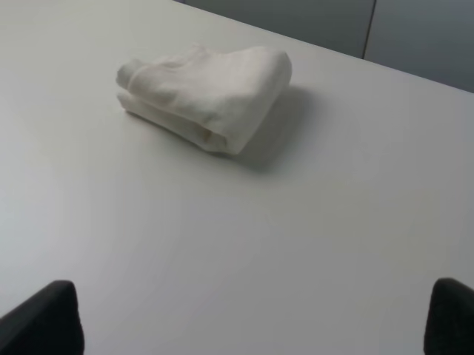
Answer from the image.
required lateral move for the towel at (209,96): left
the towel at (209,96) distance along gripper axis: 16.2 inches
